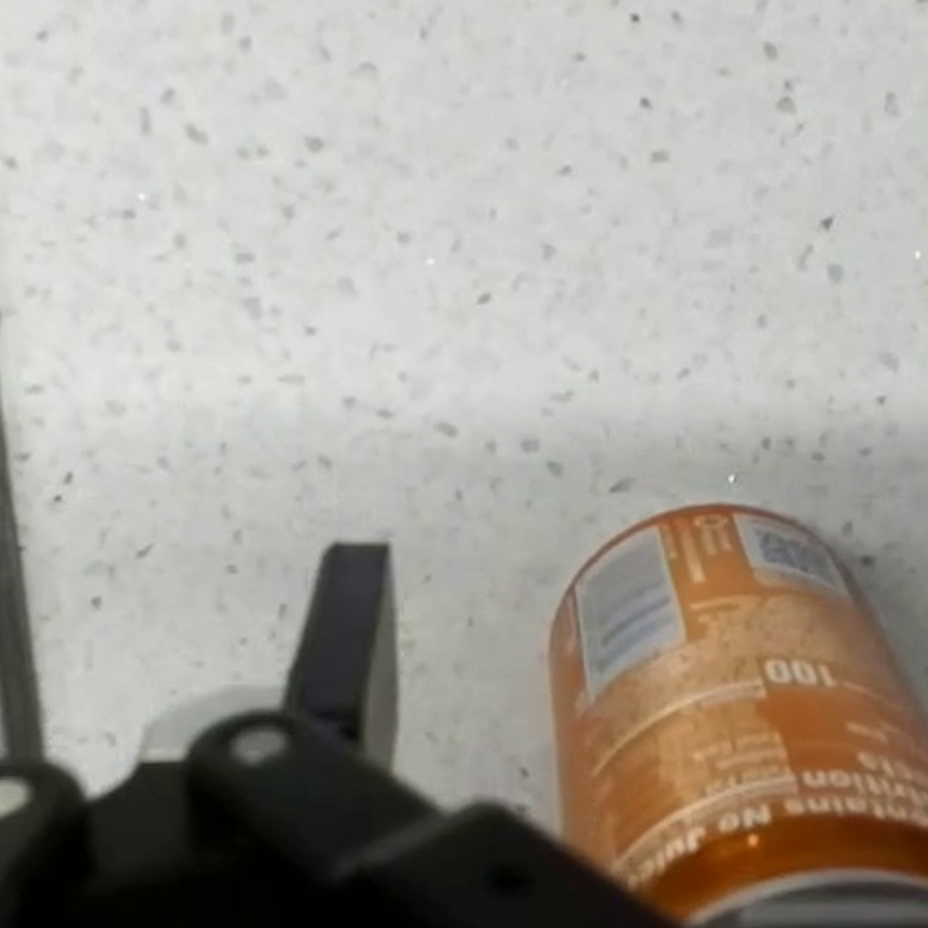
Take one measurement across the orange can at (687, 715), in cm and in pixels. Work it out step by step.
Actual size ≈ 5.2 cm
Edge pixels: (554, 725), (917, 699)
Apparent size = √((917 - 554)² + (725 - 699)²) = 364 px
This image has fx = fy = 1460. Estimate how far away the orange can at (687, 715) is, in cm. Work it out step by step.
Depth = focal length × actual size / apparent size = 1460 × 5.2 / 364 = 20.9 cm
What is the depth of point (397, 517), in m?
0.25
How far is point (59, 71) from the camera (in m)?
0.23
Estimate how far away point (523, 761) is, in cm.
26.9
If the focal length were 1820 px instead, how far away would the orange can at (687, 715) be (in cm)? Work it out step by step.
Depth = focal length × actual size / apparent size = 1820 × 5.2 / 364 = 26.0 cm
